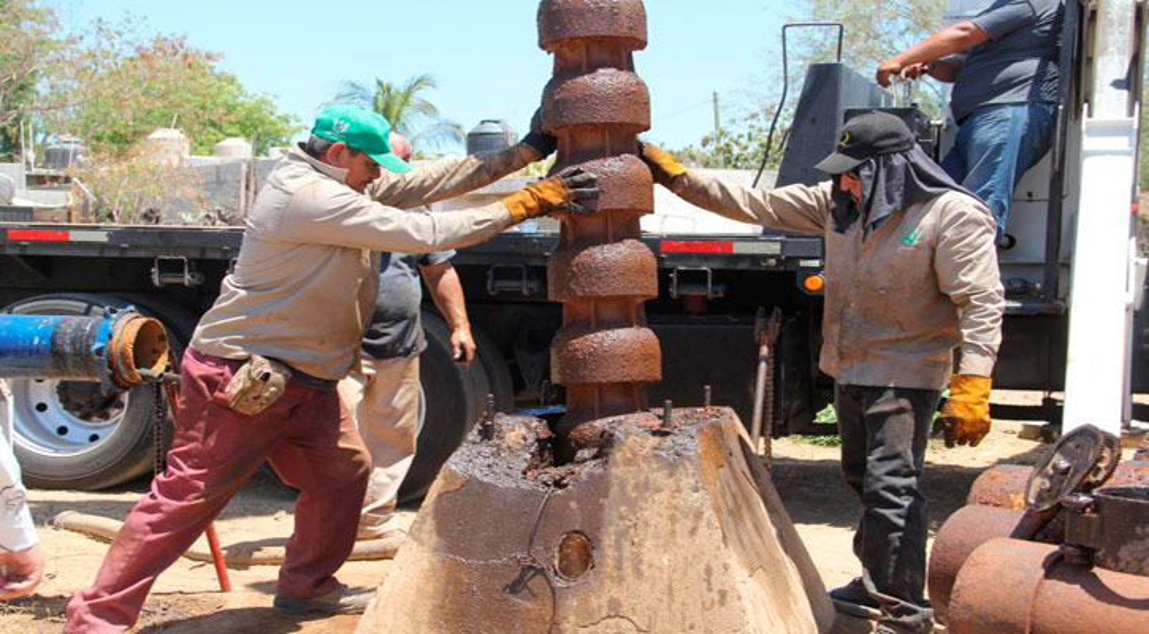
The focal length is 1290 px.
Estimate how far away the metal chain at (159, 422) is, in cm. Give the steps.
Edge pixels: (161, 382), (159, 475)
Physical size ≈ 37.4 cm
Apparent size = √((161 − 159)² + (475 − 382)²) = 93 px
Distance from the camera = focal length × physical size ÷ apparent size = 1290 × 37.4 ÷ 93 = 518.8 cm
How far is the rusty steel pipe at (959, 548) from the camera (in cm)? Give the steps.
Edge pixels: (1022, 509), (941, 621)
Physical size ≈ 40.9 cm
Apparent size = √((1022 − 941)² + (621 − 509)²) = 138 px
Distance from the camera = focal length × physical size ÷ apparent size = 1290 × 40.9 ÷ 138 = 382.3 cm
